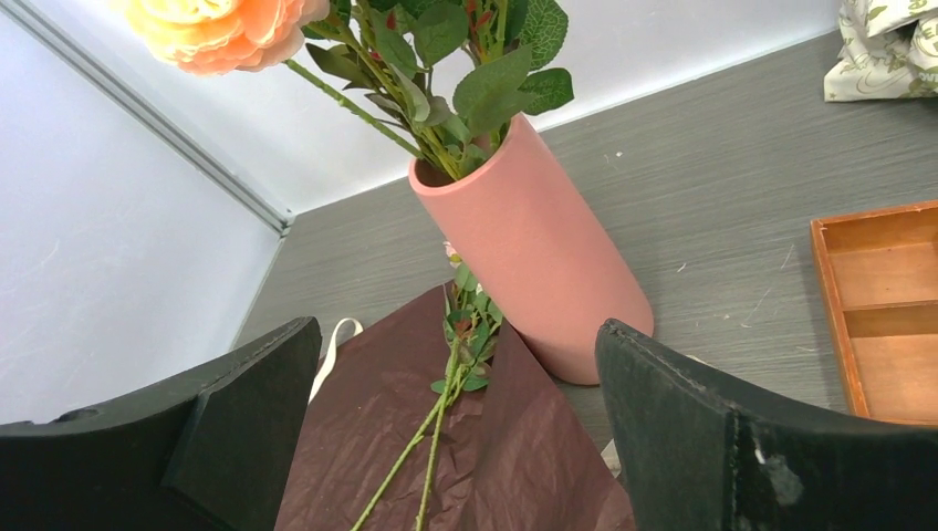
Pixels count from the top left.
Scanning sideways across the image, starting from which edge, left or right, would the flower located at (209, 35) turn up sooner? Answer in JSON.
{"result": "left"}
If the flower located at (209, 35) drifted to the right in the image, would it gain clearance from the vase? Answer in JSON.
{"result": "no"}
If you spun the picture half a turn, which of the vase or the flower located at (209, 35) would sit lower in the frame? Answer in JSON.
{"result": "the flower"}
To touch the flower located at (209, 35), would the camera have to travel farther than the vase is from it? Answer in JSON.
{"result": "no"}
